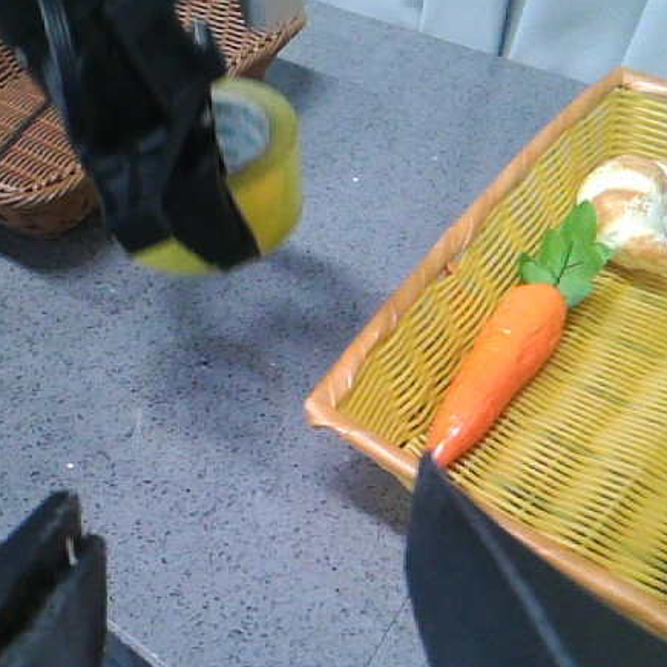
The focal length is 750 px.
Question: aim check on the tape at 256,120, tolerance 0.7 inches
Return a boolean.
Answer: false

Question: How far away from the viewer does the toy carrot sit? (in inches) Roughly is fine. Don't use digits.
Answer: sixteen inches

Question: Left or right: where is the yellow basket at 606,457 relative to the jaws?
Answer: right

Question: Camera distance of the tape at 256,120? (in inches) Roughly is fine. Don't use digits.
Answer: fifteen inches

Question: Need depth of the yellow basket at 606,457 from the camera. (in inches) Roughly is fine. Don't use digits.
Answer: fifteen inches

